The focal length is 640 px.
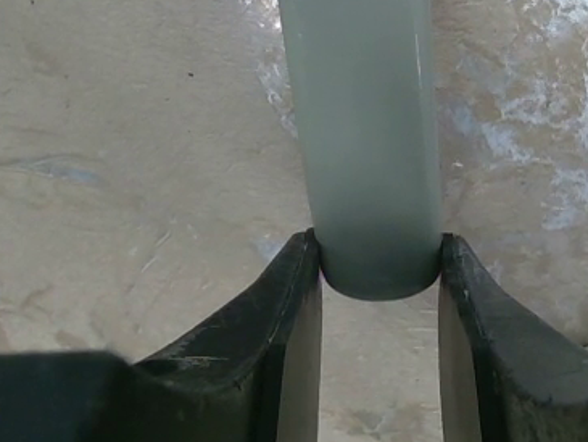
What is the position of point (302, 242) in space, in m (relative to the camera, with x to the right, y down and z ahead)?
(0.002, 0.004, 0.137)

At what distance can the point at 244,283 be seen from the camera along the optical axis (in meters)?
0.20

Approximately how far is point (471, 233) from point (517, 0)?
6.5cm

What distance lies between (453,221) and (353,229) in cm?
5.4

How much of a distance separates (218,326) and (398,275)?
0.176 feet

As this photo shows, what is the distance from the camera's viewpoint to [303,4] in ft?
0.35

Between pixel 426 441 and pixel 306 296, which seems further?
pixel 426 441

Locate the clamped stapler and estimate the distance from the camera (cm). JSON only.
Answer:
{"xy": [348, 20], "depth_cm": 10.9}

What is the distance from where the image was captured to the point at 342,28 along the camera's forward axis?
11.0 cm

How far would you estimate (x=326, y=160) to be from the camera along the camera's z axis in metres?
0.12

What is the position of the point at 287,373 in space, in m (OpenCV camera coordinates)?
(-0.001, 0.019, 0.083)

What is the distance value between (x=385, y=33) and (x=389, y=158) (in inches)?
0.97

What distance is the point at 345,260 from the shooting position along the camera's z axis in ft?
0.44

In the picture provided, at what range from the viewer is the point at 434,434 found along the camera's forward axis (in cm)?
21.8

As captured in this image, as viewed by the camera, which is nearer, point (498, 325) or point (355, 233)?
point (498, 325)

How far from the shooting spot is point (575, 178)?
0.16m

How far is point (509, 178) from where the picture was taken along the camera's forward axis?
0.17 meters

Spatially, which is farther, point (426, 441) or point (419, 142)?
point (426, 441)
